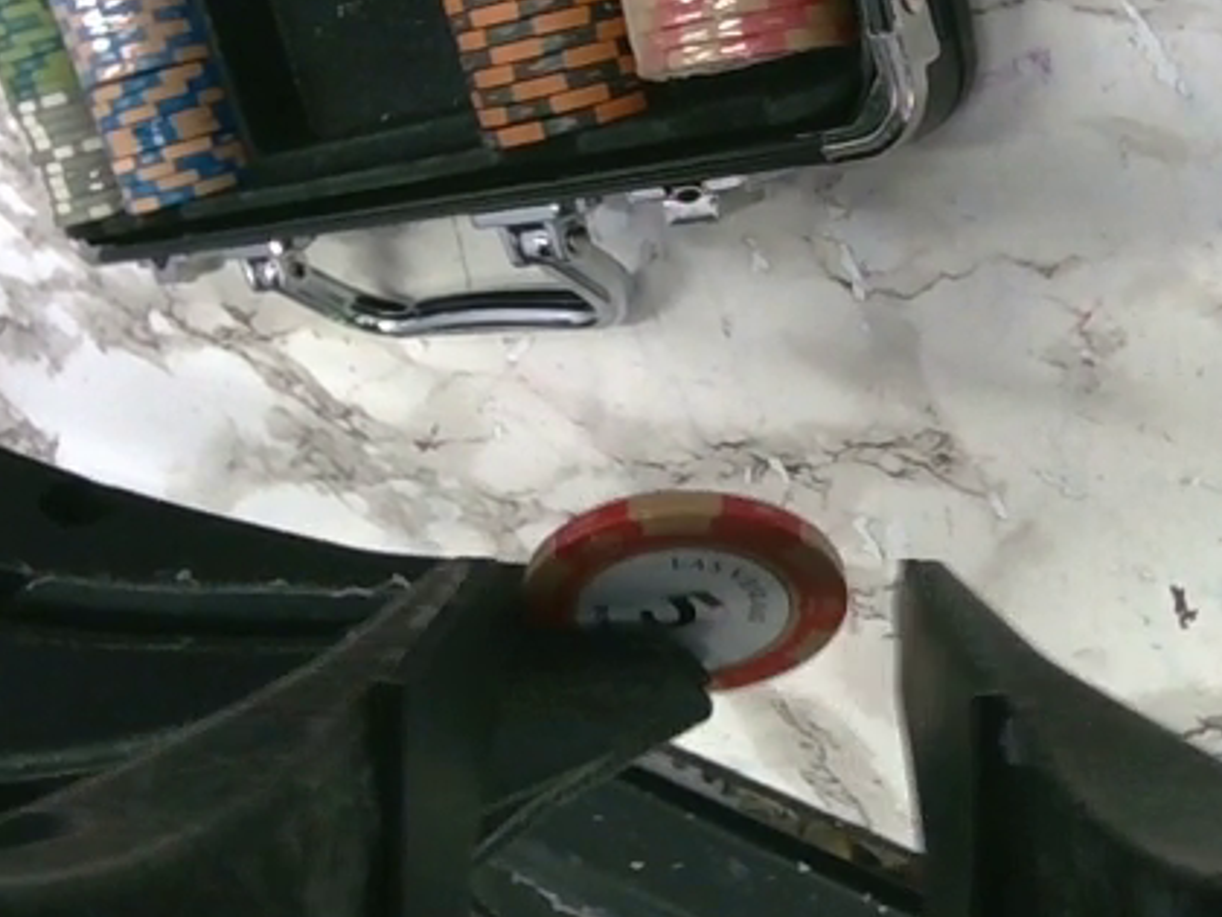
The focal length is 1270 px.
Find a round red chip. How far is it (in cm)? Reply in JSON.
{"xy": [711, 566], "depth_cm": 14.8}
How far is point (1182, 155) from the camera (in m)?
0.211
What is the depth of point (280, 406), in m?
0.413
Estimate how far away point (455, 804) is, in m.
0.128
